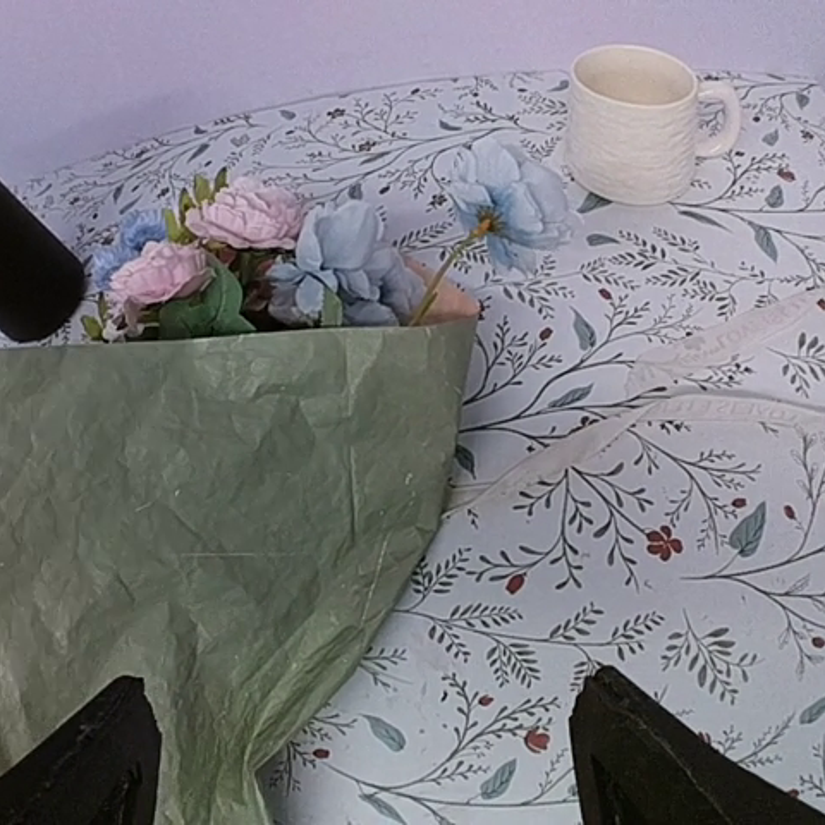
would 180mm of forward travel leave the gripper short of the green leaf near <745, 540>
No.
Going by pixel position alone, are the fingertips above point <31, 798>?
Yes.
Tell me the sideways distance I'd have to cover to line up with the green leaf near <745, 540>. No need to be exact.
199mm right, roughly.
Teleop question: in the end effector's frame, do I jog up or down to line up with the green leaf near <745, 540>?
Move the gripper down.
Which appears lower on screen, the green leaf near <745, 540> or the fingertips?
The fingertips are lower in the image.
